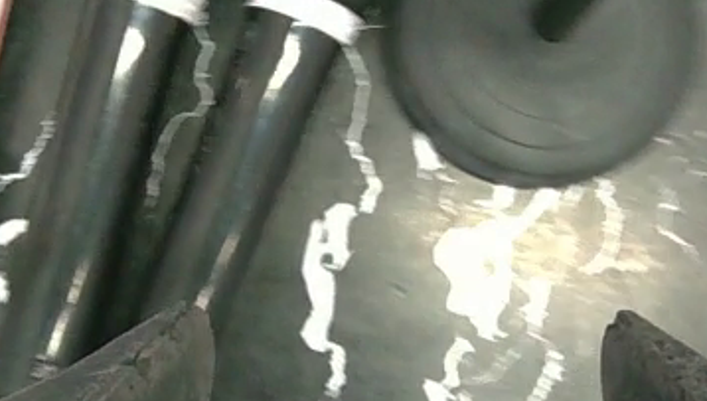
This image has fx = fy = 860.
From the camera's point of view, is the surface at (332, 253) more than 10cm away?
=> yes
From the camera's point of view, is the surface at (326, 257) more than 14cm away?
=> yes
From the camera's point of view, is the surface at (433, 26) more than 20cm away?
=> yes
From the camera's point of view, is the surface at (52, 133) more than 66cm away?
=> no
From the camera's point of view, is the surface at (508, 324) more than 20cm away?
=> yes
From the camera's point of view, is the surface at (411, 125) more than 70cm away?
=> no
